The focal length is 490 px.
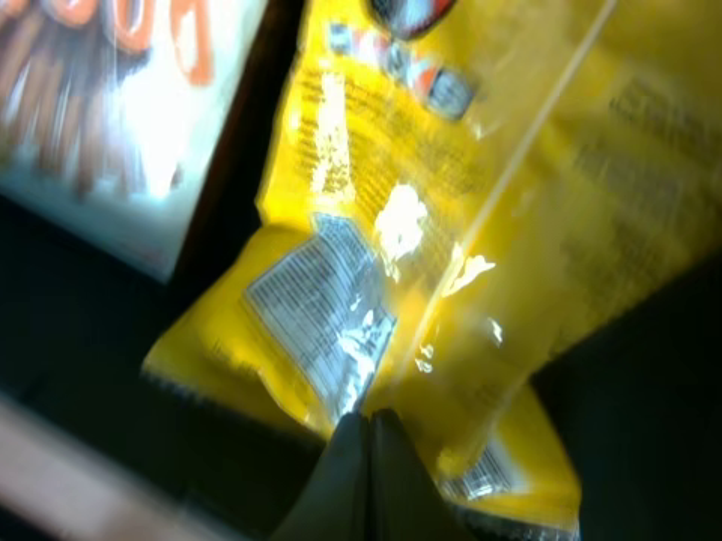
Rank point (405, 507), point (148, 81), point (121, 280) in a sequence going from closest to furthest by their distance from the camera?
point (405, 507), point (148, 81), point (121, 280)

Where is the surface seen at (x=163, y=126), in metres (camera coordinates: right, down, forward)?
(-0.048, -0.035, 0.118)

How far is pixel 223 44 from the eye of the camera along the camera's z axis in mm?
106

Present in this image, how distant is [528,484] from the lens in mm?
103

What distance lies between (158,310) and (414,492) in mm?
98

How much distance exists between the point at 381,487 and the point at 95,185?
0.113 metres

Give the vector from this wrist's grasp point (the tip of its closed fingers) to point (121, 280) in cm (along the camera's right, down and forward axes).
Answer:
(-6.8, -3.2, 4.2)

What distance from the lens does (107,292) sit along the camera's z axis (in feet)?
0.436

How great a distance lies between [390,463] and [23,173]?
13.1cm

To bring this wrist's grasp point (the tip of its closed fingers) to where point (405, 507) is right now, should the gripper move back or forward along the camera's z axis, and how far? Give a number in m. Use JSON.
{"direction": "back", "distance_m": 0.036}

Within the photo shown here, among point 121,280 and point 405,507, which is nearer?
point 405,507

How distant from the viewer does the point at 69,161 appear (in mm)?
130

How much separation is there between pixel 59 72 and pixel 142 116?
0.077 feet

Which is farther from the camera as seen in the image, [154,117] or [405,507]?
[154,117]

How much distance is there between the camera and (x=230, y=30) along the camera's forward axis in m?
0.104

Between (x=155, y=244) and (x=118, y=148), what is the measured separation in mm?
27

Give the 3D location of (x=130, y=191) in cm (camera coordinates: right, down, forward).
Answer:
(-6.2, -2.1, 13.0)

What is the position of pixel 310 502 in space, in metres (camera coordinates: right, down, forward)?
(-0.006, 0.029, 0.061)

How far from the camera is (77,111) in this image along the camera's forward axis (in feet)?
0.402

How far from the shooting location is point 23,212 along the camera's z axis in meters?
0.140

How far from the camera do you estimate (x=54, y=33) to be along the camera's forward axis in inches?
4.50

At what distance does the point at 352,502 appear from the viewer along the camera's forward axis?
0.200 feet

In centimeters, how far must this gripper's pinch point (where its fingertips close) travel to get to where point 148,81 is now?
9.5

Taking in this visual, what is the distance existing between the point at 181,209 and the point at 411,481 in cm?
9.4

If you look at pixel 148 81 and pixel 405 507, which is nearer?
pixel 405 507

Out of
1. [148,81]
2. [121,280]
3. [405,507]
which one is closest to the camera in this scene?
[405,507]
